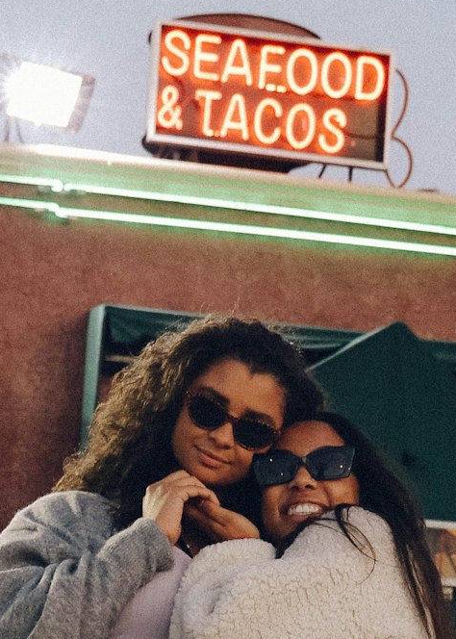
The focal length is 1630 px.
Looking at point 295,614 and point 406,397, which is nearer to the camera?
point 295,614

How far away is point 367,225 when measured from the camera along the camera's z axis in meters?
10.3

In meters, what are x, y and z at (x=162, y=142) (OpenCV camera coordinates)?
(-0.42, -1.13, 10.67)

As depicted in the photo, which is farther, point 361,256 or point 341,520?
point 361,256

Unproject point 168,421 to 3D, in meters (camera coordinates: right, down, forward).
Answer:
(-0.11, 0.20, 3.16)

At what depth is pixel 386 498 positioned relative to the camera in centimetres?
292

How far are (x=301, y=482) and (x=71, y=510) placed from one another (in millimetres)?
433

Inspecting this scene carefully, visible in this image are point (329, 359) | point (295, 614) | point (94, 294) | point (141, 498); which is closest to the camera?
point (295, 614)

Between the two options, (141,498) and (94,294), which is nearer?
(141,498)

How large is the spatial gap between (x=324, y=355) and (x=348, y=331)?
0.30 m

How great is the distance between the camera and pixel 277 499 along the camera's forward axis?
2.89m

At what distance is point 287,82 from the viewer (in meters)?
11.2

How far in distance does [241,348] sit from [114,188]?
687cm

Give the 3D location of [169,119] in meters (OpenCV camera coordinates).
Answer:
(-0.38, -1.30, 10.84)

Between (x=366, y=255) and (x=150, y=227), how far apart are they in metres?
1.37

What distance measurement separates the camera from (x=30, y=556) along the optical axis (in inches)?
112

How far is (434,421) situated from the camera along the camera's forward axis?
846cm

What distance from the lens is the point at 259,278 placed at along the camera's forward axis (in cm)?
1011

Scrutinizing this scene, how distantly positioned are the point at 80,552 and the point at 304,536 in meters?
0.41

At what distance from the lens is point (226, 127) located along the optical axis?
35.6 ft

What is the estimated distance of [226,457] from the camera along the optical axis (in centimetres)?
304

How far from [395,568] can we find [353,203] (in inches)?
297

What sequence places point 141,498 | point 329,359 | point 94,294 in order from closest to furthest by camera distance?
1. point 141,498
2. point 329,359
3. point 94,294
